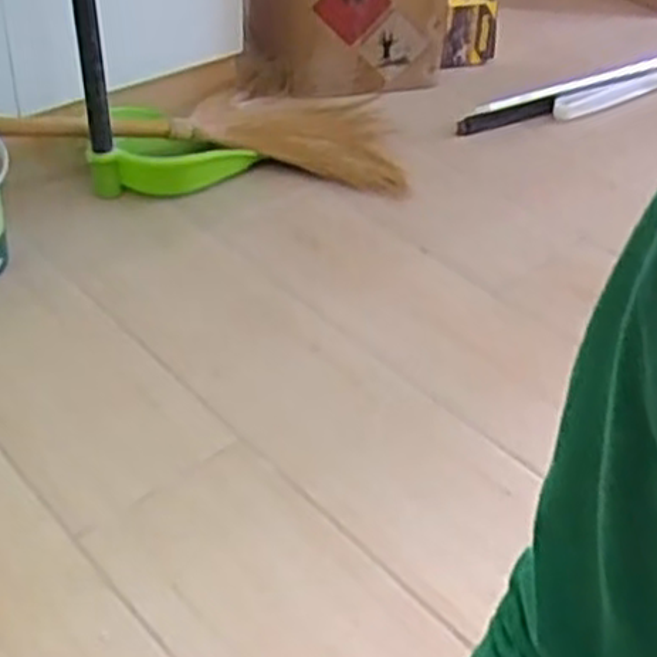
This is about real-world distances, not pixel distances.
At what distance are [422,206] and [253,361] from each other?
399 mm

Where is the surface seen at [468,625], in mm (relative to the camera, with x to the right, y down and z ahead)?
(123, 258, 868)

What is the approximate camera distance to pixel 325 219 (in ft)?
4.31

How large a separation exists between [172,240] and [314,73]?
444mm

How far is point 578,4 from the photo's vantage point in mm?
1849

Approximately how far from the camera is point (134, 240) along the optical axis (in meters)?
1.25

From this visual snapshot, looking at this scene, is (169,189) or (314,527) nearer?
(314,527)

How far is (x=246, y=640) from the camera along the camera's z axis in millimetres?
845

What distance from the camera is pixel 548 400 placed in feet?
3.52

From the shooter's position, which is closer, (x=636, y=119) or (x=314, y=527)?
(x=314, y=527)

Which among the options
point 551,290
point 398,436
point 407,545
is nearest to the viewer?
point 407,545

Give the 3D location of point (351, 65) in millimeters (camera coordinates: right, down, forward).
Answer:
(37, -427, 1557)

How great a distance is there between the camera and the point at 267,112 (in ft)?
4.85

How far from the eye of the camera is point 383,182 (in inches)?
54.48

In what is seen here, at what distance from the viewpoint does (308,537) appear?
0.94 meters

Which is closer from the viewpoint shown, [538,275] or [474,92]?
[538,275]

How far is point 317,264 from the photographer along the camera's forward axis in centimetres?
124.9

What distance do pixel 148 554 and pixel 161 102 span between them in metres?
0.77

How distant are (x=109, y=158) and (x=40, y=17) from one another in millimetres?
321

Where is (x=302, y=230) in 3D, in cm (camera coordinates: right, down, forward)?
(-3.4, -13.2, 129.8)

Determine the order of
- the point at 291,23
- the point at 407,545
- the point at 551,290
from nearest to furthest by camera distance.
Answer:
the point at 407,545 < the point at 551,290 < the point at 291,23

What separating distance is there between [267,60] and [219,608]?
0.93 metres

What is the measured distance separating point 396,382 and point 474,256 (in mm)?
262
